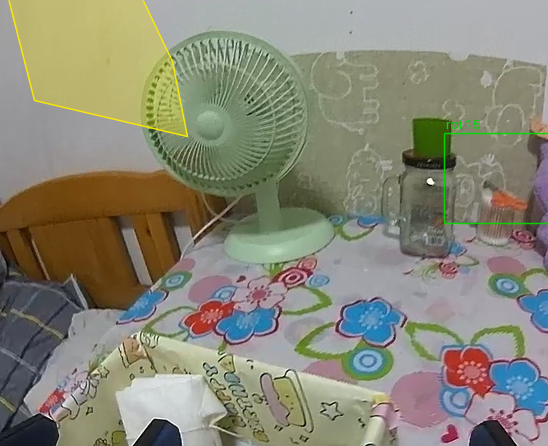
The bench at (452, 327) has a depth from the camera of 365 mm.
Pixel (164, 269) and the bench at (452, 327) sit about 664 mm from each other.
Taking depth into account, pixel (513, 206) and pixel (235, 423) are 453 mm apart.
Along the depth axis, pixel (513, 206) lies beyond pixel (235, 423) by 212 mm.
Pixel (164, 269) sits 861 mm from the camera.
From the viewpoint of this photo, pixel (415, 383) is 304 mm away.
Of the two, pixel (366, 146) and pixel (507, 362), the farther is pixel (366, 146).
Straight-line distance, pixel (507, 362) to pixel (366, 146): 420 mm.
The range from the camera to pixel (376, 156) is 626 mm.
